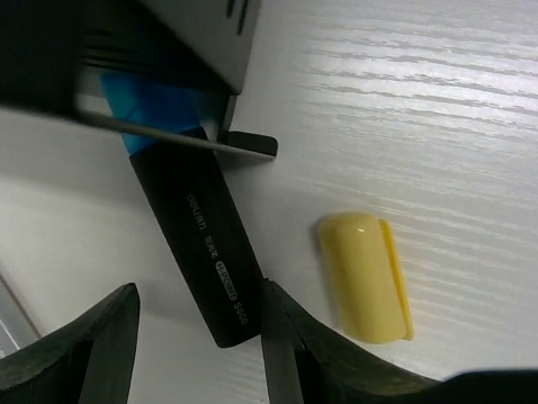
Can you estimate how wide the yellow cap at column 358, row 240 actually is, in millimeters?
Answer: Around 21 millimeters
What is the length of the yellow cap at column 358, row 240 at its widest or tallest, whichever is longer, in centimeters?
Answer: Around 4.0 centimeters
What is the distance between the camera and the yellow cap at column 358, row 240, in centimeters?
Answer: Around 13.1 centimeters
